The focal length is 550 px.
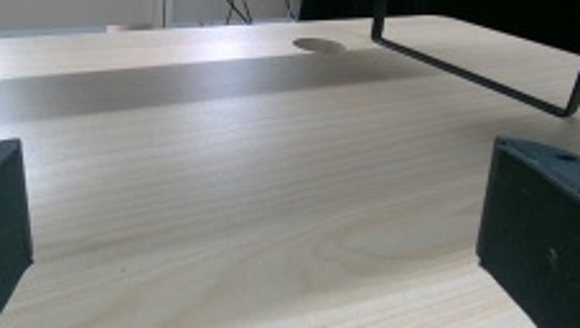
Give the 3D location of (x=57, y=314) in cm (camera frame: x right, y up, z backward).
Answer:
(-5.6, -3.6, -12.9)

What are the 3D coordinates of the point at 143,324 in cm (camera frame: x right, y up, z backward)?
(-3.5, -3.8, -13.2)

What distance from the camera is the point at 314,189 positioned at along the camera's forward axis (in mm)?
204

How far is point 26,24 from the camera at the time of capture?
1221mm

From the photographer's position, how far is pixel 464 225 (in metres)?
0.196

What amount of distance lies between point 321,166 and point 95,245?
0.098 metres

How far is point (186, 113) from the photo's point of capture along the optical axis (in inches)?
9.83

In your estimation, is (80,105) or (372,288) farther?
(80,105)

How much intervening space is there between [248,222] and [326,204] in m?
0.031

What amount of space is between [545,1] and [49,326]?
97.9 centimetres

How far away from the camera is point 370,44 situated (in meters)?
0.411

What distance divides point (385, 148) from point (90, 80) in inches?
5.85

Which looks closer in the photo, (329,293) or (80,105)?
(329,293)

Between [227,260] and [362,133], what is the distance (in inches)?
4.65

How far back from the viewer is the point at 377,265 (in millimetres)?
168

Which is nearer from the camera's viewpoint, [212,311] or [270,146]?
[212,311]

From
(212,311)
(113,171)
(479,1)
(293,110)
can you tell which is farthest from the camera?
(479,1)

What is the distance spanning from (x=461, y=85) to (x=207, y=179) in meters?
0.204

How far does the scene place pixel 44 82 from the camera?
0.259 m

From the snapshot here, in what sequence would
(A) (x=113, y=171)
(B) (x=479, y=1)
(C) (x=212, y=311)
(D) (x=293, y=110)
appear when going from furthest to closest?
(B) (x=479, y=1)
(D) (x=293, y=110)
(A) (x=113, y=171)
(C) (x=212, y=311)

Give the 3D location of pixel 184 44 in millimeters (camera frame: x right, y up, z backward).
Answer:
(-69, 78, -352)

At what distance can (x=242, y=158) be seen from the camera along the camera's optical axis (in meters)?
0.218

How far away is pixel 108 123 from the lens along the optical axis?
22.8 centimetres
